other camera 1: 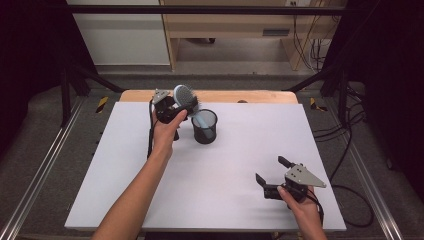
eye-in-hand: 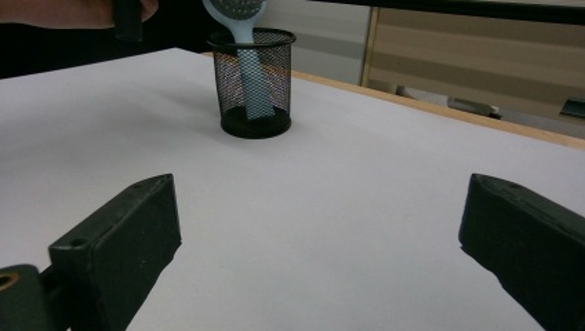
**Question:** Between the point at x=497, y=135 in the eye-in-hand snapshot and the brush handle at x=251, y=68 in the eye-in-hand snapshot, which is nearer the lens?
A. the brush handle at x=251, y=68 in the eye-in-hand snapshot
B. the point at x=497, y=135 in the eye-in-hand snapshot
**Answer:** A

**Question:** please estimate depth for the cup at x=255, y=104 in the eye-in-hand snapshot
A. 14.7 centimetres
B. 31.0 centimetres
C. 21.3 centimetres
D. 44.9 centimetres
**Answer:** B

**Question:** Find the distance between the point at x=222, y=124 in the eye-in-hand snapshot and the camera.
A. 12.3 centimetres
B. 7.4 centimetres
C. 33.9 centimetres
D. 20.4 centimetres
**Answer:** C

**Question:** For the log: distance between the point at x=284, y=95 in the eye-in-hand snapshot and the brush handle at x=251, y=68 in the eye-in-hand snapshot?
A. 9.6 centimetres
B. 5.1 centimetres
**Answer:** B

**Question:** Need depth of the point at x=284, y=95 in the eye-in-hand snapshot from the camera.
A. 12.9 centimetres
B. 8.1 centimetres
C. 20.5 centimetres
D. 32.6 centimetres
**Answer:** D

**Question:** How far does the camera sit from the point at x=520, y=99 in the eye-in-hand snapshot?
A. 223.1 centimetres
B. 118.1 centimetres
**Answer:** B

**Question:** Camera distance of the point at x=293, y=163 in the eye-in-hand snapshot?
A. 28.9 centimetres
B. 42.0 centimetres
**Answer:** A

